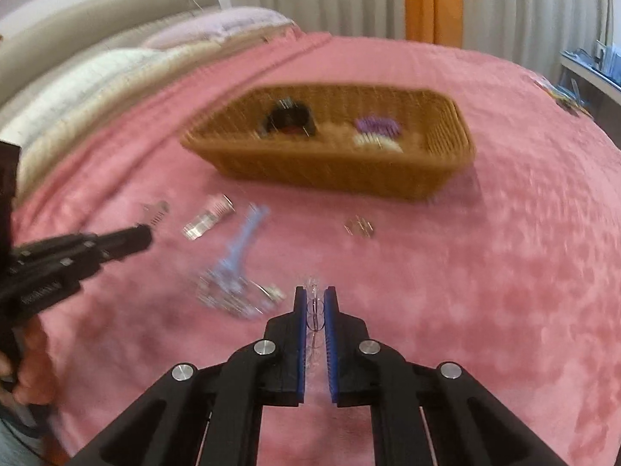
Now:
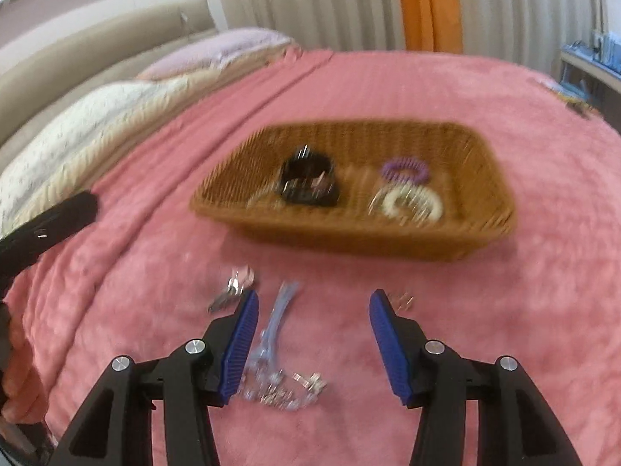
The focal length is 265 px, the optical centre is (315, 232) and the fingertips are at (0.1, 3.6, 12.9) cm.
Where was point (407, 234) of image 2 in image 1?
[368, 156]
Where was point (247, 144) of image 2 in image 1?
[237, 99]
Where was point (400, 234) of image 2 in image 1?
[361, 157]
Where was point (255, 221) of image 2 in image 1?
[234, 149]
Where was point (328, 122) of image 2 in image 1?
[313, 84]
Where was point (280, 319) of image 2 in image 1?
[248, 238]
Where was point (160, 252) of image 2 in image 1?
[146, 192]
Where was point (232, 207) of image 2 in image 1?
[217, 139]
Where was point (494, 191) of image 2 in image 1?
[457, 139]
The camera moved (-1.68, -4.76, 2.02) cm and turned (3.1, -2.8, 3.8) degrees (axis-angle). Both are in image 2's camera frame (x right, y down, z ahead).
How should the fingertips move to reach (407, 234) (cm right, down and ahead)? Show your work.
Same point in image 1: (368, 156)
Lens distortion: small
Without the rotation = (368, 156) rotated by (-3.1, 2.8, -3.8) degrees = (376, 167)
Parallax in y = 167 - 234 = -67 px
Pixels from centre = 167 - 232 = -65 px
Depth = (focal length * move down - pixels from centre * move ahead) / parallax = (265 * (-4.76) - (-65) * 2.02) / (-67) = (-1261.4 - (-131.3)) / (-67) = -1130.1 / (-67) = 16.9 cm
Right of the camera: about 6.1 cm
Down from the camera: about 0.1 cm
Offset = (right, down, depth) - fingertips = (6.1, 0.1, 16.9) - (0.1, 3.6, 12.9) = (6.0, -3.5, 4.0) cm
Between the fingers? no
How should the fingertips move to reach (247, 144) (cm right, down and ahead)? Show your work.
Same point in image 1: (237, 99)
Lens distortion: too large to triangulate
Depth by eye: about 31.0 cm
Right of the camera: about -8.6 cm
Down from the camera: about -11.0 cm
Offset = (right, down, depth) - fingertips = (-8.6, -11.0, 31.0) - (0.1, 3.6, 12.9) = (-8.7, -14.6, 18.1) cm
Between the fingers? no
